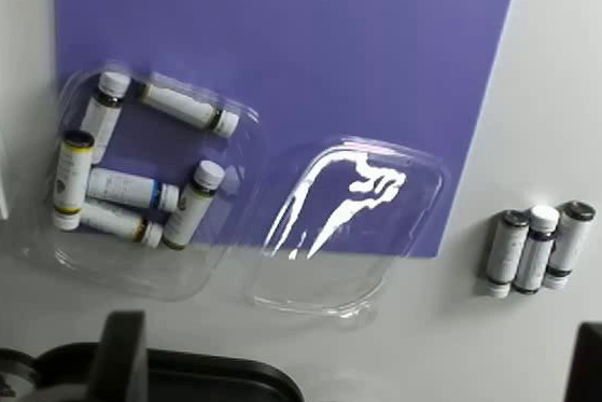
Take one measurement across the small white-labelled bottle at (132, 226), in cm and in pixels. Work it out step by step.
Physical span: about 6.9 cm
Endpoints: (83, 210), (163, 236)
Span in the image = sqrt((163 - 83)^2 + (236 - 210)^2) = 84 px
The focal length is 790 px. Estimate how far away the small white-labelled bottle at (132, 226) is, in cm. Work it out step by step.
Distance from the camera = focal length * physical span / span in the image = 790 * 6.9 / 84 = 64.9 cm
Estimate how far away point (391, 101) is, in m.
0.610
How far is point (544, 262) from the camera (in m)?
0.672
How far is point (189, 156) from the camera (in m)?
0.633
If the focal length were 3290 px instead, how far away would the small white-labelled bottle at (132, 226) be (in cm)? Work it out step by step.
Distance from the camera = focal length * physical span / span in the image = 3290 * 6.9 / 84 = 270.2 cm
